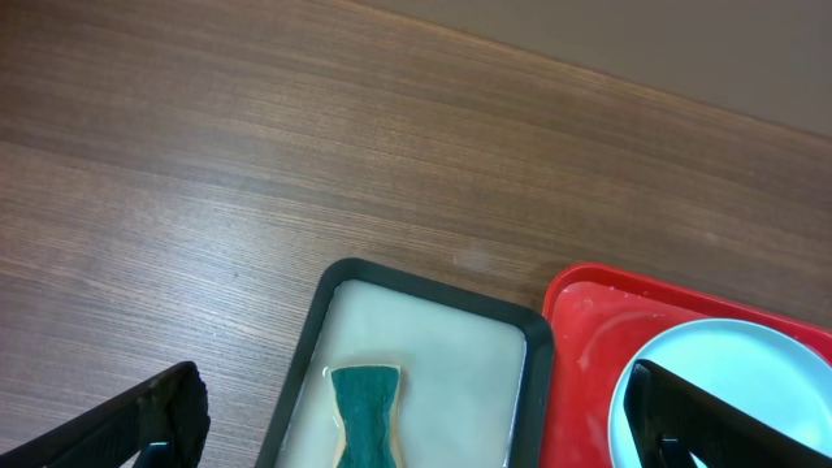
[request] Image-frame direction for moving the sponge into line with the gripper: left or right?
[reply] Right.
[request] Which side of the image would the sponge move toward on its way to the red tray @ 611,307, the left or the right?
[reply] Right.
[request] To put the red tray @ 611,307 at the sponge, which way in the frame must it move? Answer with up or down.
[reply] Down.
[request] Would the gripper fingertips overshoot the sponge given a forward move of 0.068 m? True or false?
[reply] False.
